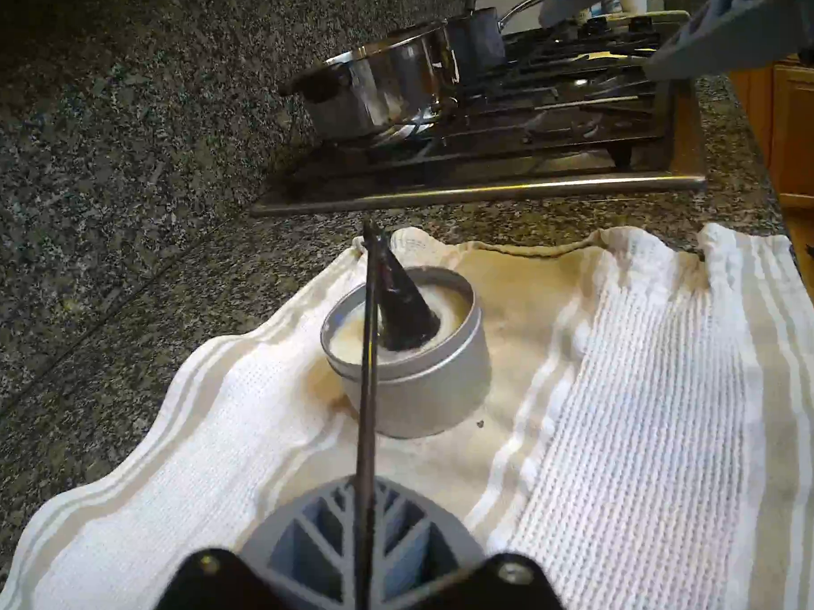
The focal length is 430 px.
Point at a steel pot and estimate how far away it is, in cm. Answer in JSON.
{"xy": [390, 85], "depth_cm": 46.6}
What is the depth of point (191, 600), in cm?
6.5
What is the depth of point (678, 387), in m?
0.183
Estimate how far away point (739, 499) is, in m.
0.140
